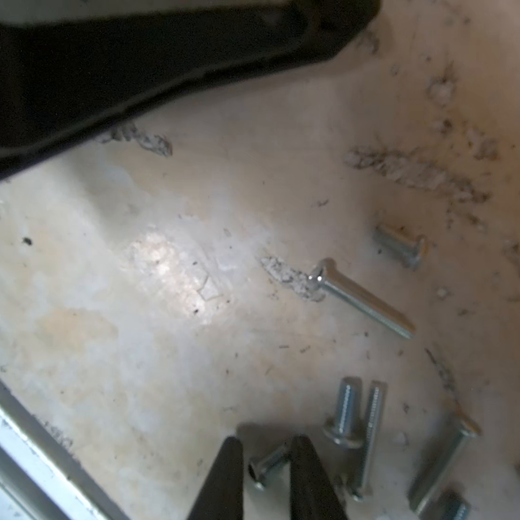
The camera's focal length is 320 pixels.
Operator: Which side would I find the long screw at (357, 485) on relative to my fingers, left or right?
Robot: right
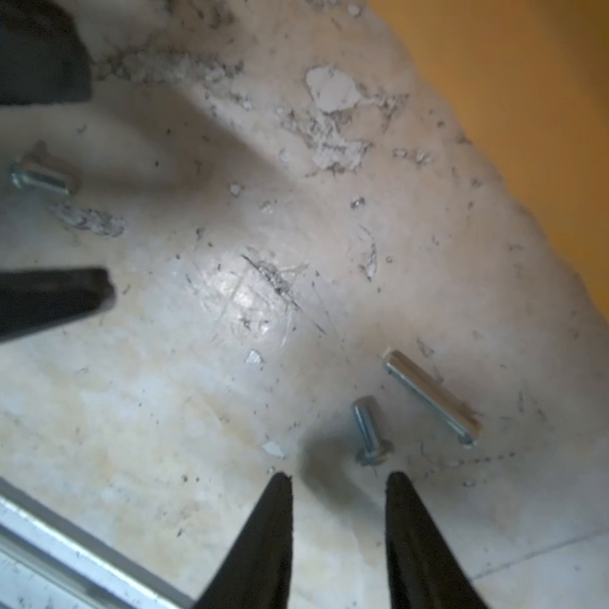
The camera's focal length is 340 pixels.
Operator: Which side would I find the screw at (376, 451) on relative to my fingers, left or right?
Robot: right
